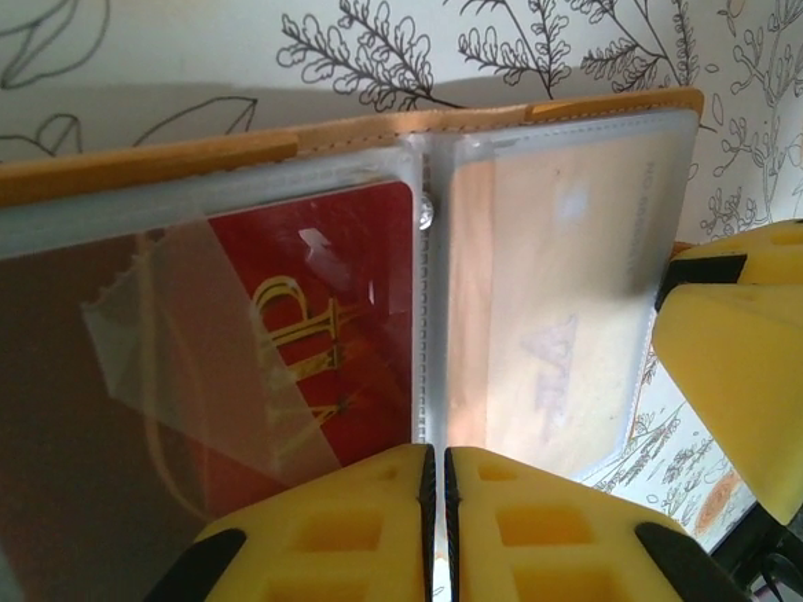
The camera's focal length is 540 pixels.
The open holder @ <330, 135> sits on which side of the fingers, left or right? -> I'd say left.
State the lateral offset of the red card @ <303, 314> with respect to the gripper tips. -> I'd say 1.8 cm left.
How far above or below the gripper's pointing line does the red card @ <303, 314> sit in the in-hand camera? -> Estimate: 3.8 cm up.
